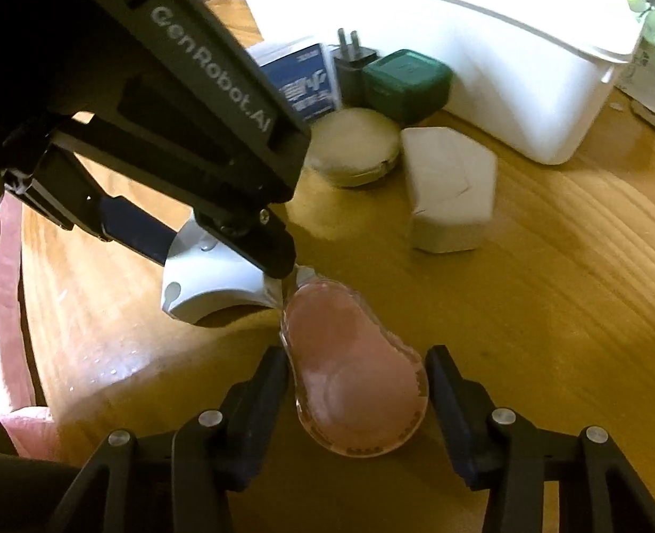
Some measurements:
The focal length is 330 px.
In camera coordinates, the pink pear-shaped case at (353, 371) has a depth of 10.3 cm.
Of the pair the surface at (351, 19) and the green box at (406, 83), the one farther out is the surface at (351, 19).
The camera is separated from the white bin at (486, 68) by 12.8 cm.
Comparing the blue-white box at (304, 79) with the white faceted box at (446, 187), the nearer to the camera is the white faceted box.
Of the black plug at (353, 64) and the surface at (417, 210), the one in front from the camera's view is the surface at (417, 210).
